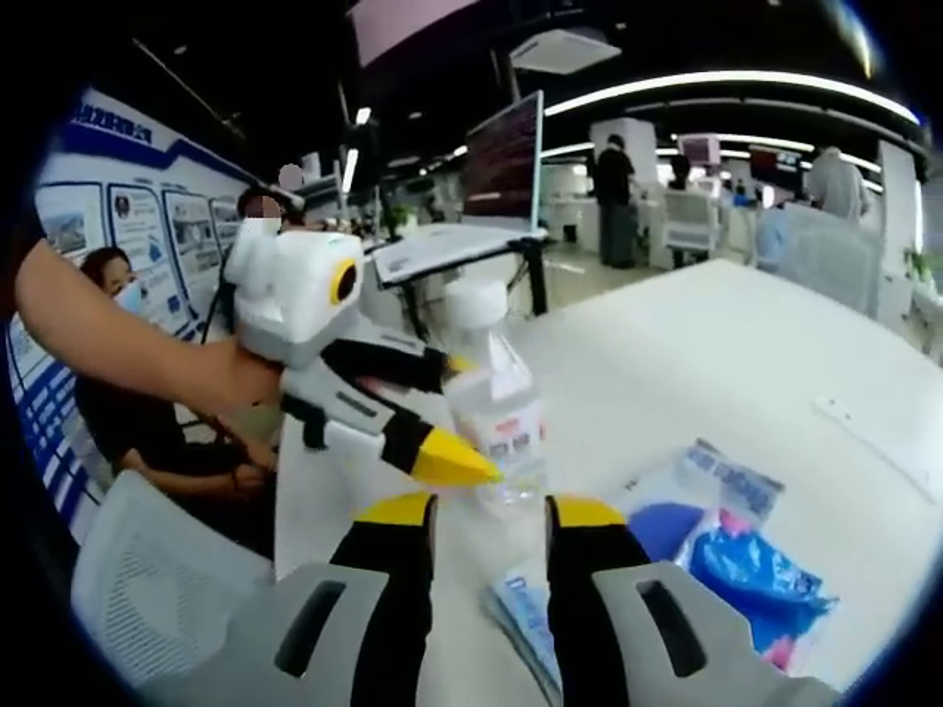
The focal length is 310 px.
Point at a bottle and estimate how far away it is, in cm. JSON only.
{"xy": [492, 398], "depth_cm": 16.5}
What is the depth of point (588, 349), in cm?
42.2
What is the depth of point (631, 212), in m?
2.94
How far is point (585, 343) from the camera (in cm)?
43.6
